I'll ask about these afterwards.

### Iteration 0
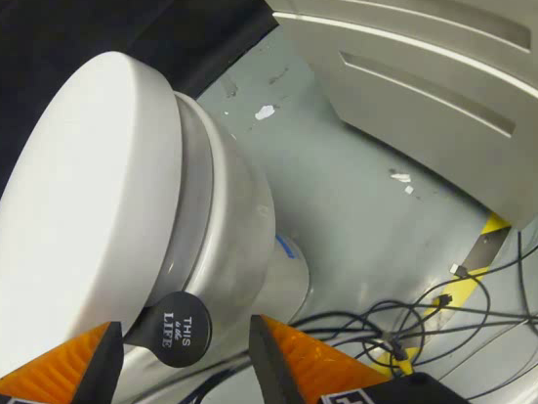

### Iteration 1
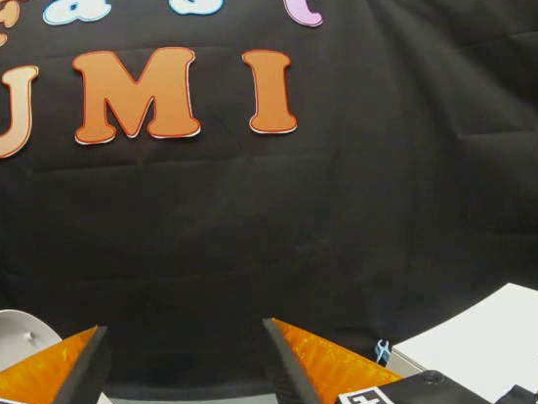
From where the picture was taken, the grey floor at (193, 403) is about 106.5 cm away.
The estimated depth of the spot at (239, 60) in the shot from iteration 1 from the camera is 98.7 cm.
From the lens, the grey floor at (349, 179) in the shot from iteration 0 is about 57.6 cm away.
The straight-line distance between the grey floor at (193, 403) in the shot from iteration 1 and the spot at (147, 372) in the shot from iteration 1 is 28.6 cm.
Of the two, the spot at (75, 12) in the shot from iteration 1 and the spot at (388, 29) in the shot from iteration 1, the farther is the spot at (388, 29) in the shot from iteration 1.
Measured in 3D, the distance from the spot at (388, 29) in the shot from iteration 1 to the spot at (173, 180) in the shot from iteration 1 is 123.9 cm.
